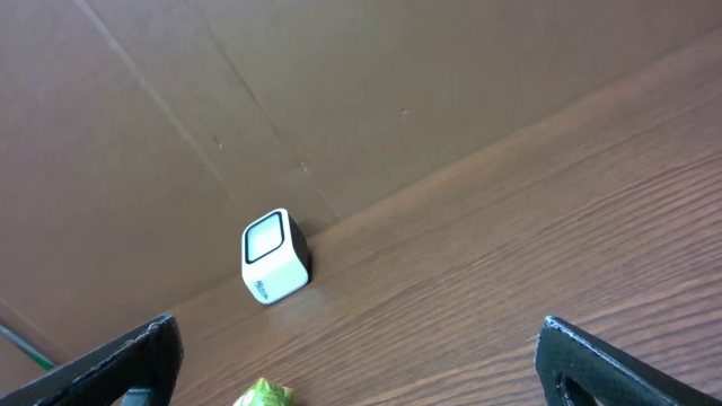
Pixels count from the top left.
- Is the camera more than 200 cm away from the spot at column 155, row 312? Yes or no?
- No
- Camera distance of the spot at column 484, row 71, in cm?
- 55.5 cm
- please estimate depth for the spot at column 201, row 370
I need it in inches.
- 19.7 in
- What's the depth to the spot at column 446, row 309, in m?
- 0.358 m
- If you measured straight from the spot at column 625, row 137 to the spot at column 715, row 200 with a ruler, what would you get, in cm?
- 15.2 cm
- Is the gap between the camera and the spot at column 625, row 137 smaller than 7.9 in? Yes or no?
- No
